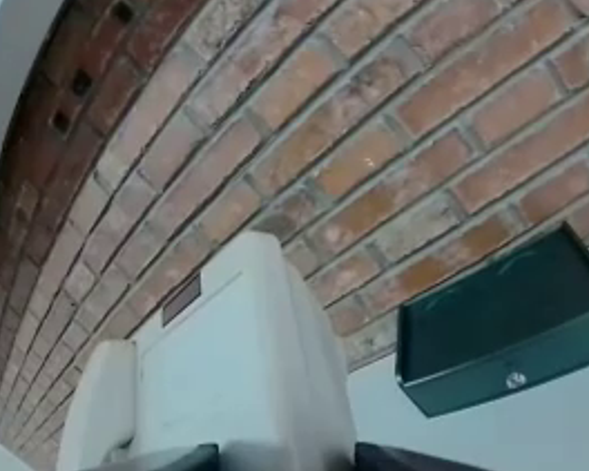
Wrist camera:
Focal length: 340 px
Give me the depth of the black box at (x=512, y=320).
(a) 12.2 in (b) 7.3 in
(a) 12.2 in
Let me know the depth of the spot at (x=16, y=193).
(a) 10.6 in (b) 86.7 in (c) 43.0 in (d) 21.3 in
(d) 21.3 in
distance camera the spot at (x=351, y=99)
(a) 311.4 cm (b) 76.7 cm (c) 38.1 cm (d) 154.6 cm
(c) 38.1 cm
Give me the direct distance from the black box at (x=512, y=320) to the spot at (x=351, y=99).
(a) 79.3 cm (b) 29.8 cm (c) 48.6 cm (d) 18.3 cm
(b) 29.8 cm
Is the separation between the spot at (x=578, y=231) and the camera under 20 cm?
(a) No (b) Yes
(a) No
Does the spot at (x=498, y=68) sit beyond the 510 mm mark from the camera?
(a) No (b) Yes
(a) No
